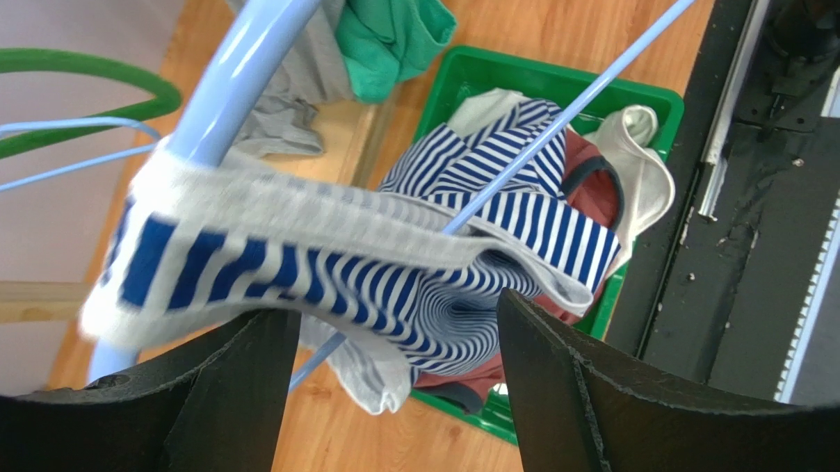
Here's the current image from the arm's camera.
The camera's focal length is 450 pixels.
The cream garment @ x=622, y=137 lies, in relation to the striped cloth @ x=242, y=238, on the right side of it in the image.
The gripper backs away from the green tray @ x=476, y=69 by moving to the left.
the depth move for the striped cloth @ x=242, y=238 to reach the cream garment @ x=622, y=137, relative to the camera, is farther
